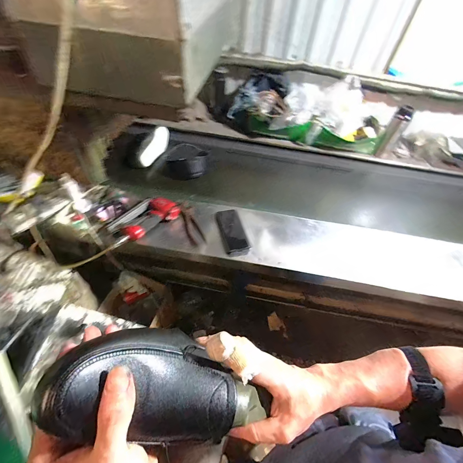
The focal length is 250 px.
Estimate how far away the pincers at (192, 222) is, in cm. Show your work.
Edge pixels: (179, 203), (199, 245)
Real span parallel to the image plane ≈ 16.1 cm
Span in the image = √((199 − 179)² + (245 − 203)²) = 47 px
Depth = focal length × real span ÷ span in the image = 250 × 16.1 ÷ 47 = 85.6 cm
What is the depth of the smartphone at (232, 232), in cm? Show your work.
Edge pixels: (225, 210), (239, 254)
Real span parallel to the image plane ≈ 15.8 cm
Span in the image = √((239 − 225)² + (254 − 210)²) = 46 px
Depth = focal length × real span ÷ span in the image = 250 × 15.8 ÷ 46 = 85.9 cm
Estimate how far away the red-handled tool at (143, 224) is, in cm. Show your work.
Edge pixels: (113, 237), (176, 202)
Real span parallel to the image plane ≈ 23.9 cm
Span in the image = √((176 − 113)² + (237 − 202)²) = 72 px
Depth = focal length × real span ÷ span in the image = 250 × 23.9 ÷ 72 = 83.0 cm
